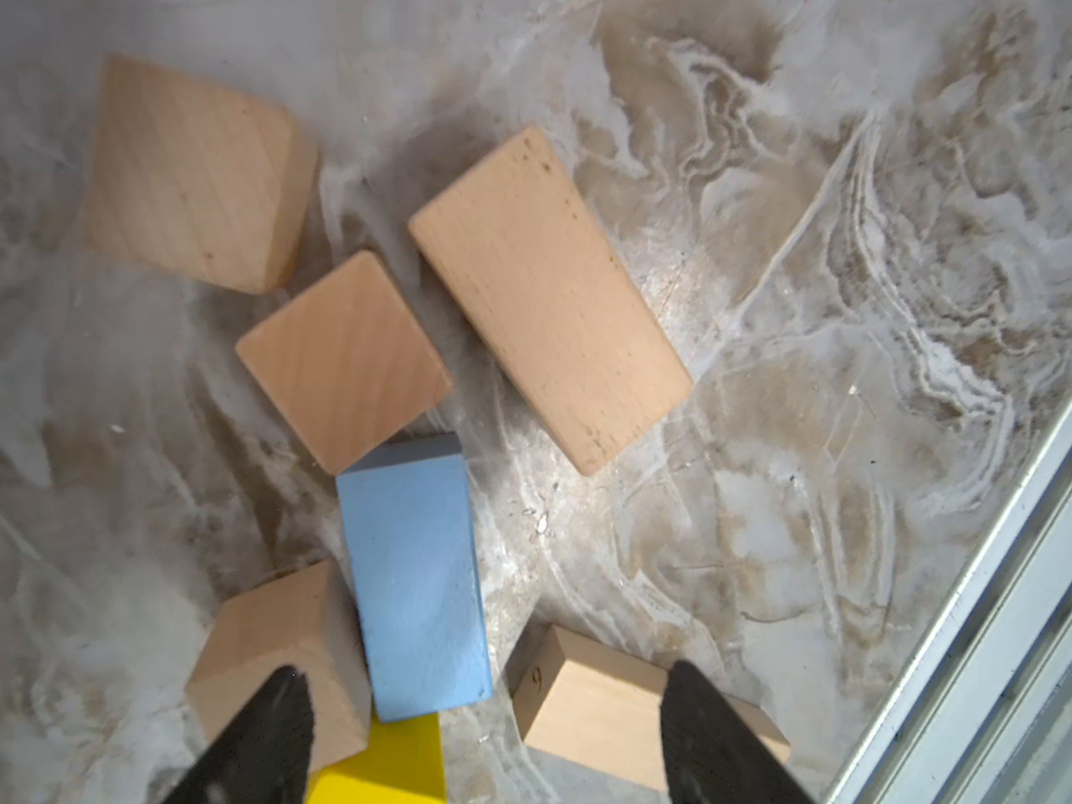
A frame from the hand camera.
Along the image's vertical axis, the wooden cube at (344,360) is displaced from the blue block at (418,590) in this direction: up.
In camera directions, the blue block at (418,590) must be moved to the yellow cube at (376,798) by 0.8 cm left, 3.9 cm down and 0.8 cm back.
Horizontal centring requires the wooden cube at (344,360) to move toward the right.
